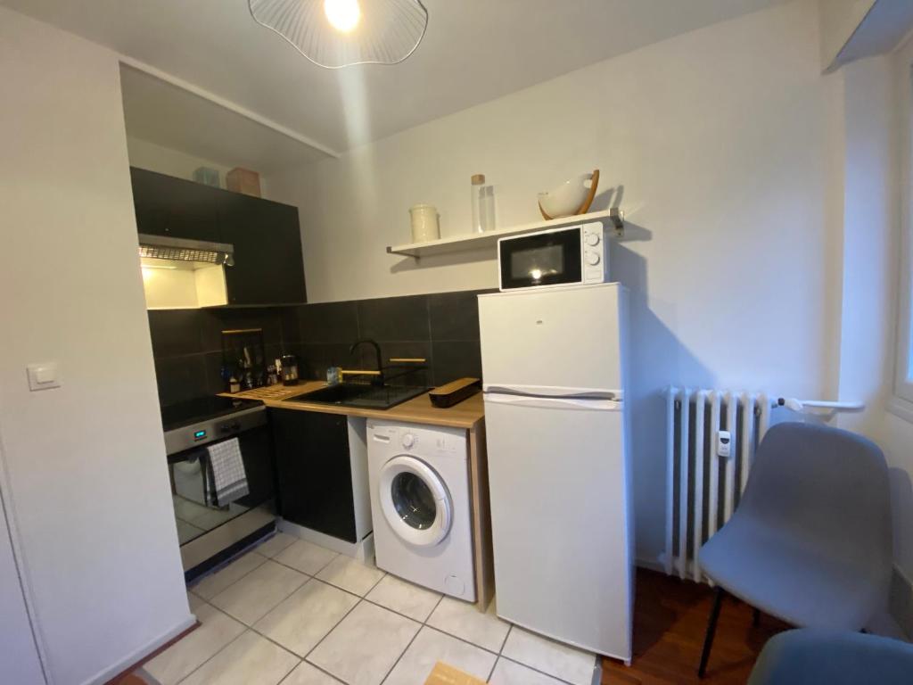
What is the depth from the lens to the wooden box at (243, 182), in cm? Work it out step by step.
Opposite edges: (225, 182), (261, 182)
True size parallel to the image plane ≈ 25.1 cm
Size in pixels = 261 − 225 = 36 px
Focal length ≈ 350 px
Depth = focal length × true size ÷ size in pixels = 350 × 25.1 ÷ 36 = 244.0 cm
